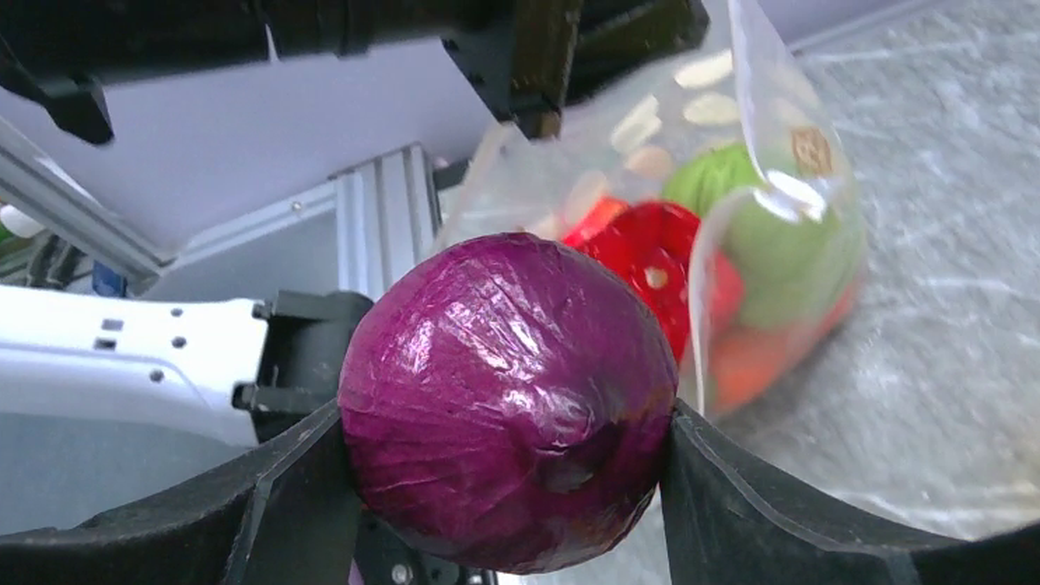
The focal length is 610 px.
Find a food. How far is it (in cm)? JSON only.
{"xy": [508, 388], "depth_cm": 10.7}
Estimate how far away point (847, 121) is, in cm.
45.6
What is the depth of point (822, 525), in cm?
7.2
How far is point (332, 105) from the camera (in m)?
0.523
